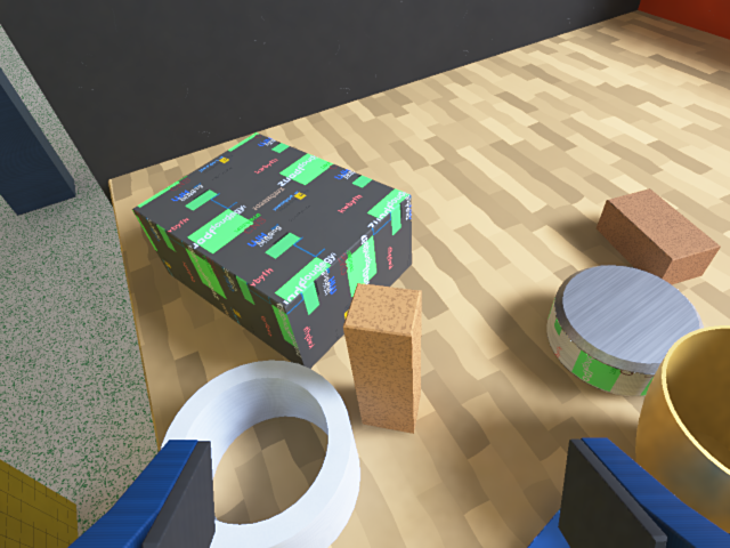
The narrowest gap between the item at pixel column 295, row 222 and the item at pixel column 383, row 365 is 0.042 m.
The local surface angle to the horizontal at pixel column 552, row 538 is 0 degrees.
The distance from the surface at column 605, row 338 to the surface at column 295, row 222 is 0.208 m.
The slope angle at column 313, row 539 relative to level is 90 degrees.
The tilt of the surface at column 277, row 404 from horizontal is 90 degrees.
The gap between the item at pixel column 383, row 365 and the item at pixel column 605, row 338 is 0.092 m.
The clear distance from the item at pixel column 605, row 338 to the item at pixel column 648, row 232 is 0.021 m.
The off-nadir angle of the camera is 43 degrees.
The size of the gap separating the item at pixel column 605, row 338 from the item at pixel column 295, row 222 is 0.111 m.
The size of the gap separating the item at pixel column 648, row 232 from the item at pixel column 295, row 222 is 0.158 m.
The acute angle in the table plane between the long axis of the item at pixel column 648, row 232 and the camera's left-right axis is 74 degrees.
